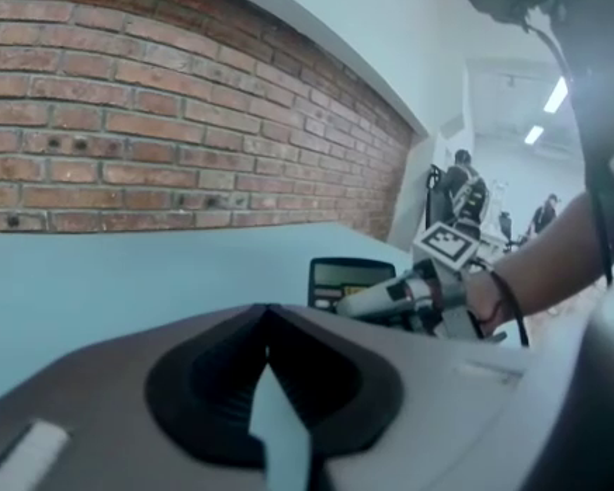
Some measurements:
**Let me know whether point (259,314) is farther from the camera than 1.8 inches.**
Yes

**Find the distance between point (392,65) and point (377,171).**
23.0 inches

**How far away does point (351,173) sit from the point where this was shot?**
39.1 inches

